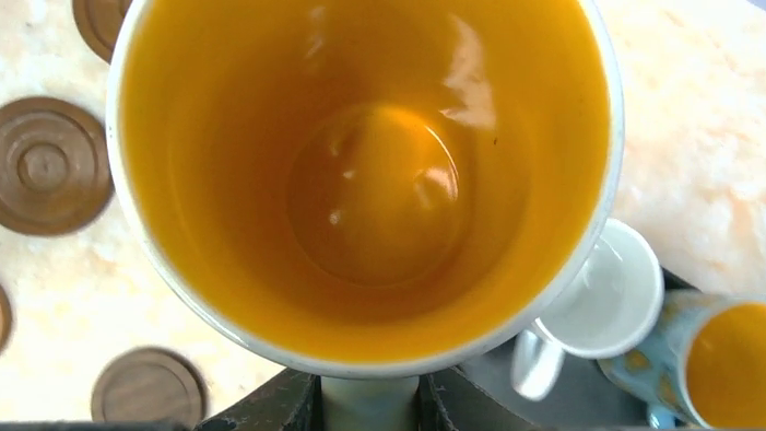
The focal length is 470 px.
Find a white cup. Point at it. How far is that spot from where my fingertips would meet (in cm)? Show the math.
Where the fingertips would meet: pixel (374, 331), depth ≈ 14.9 cm
White cup: pixel (597, 319), depth ≈ 33.3 cm
Ahead = object depth - fingertip depth = 33.3 - 14.9 = 18.4 cm
Right of the fingertips ≈ 15.2 cm
Down from the fingertips ≈ 1.8 cm
Total distance = √(ahead² + right² + down²) = √(18.4² + 15.2² + 1.8²) = 23.9 cm
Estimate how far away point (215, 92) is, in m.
0.097
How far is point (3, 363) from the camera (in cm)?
37.6
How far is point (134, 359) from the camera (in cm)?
37.4
